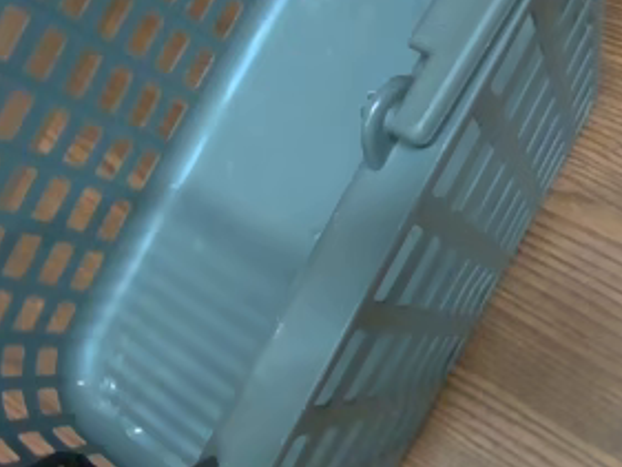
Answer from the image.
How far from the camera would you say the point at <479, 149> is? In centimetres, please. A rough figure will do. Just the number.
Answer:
21
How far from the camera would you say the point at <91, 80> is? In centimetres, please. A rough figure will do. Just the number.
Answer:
42
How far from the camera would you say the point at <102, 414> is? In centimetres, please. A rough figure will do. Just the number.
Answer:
49
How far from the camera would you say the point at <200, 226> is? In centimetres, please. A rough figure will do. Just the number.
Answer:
49
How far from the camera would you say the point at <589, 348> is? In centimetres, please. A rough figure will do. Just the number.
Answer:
38
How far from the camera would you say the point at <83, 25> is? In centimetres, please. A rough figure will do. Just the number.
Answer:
40
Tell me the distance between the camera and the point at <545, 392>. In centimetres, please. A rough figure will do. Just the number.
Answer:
38
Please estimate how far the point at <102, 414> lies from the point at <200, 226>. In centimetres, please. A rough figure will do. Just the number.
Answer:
13
